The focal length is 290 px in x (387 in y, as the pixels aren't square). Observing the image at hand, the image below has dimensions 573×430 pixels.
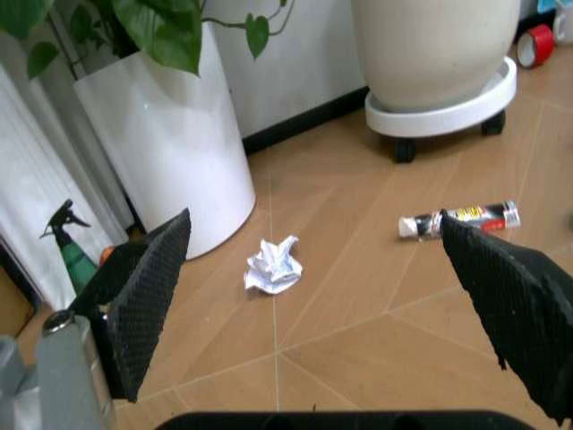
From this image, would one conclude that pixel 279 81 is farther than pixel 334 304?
Yes

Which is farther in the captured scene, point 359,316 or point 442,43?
point 442,43

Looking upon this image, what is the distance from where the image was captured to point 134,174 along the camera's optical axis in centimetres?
71.6

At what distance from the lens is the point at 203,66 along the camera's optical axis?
0.709m

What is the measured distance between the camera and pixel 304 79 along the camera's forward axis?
116.0 centimetres

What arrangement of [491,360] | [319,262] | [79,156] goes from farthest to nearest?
[79,156]
[319,262]
[491,360]

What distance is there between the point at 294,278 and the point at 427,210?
0.316 metres

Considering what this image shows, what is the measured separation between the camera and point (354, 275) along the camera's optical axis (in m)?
0.580

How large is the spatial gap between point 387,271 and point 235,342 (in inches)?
12.11

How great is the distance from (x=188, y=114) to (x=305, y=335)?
0.469m

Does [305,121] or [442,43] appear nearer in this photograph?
[442,43]

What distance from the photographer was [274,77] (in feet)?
3.785

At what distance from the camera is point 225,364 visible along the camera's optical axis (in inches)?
20.94

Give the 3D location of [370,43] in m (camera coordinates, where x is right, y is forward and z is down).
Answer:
(0.226, 0.754, -0.342)

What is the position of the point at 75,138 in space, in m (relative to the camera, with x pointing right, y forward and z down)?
(-0.639, 0.888, -0.186)

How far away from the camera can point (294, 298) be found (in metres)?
0.588

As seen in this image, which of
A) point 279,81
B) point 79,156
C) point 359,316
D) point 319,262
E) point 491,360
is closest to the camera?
point 491,360

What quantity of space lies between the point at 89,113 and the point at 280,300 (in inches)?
22.31

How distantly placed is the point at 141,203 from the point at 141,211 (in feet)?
0.089

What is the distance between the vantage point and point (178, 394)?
0.518 metres

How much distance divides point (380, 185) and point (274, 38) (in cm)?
63.4

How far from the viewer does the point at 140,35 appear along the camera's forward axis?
1.795ft

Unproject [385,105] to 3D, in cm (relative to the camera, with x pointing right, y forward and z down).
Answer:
(28.5, 81.1, -23.8)
